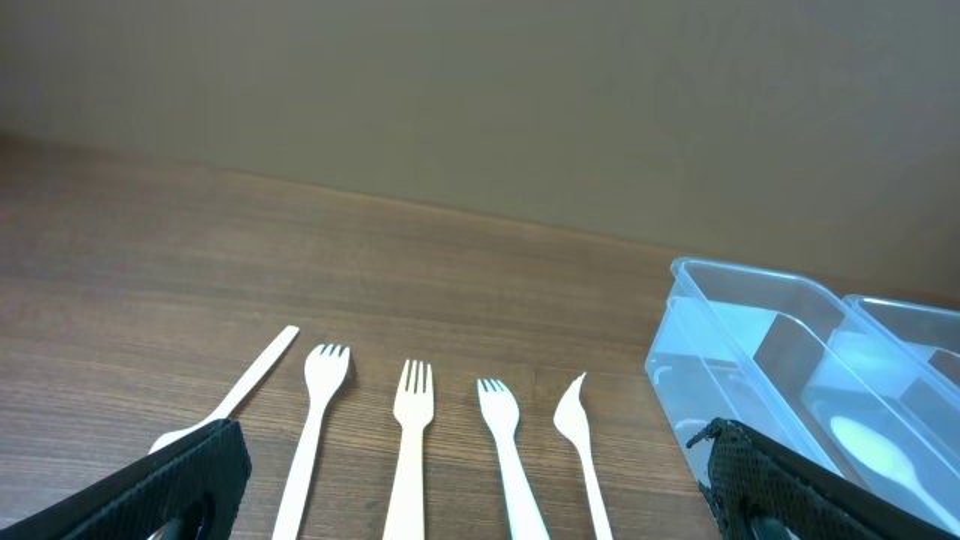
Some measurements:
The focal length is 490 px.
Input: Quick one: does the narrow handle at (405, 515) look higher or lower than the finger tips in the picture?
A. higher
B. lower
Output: B
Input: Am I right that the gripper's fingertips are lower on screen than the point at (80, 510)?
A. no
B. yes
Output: A
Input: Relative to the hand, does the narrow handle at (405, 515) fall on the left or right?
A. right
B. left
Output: B
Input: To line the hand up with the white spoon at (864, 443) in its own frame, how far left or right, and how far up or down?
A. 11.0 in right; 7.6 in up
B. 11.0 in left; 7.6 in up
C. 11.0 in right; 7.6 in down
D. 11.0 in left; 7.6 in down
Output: C
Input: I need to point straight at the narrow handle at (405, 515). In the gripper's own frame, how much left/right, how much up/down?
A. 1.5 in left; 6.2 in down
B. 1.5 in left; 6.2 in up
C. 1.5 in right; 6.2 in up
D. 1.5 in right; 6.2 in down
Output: A
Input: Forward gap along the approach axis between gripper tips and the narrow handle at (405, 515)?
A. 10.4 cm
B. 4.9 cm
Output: A
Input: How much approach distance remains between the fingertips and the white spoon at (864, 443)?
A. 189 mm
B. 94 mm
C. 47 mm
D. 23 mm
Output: A
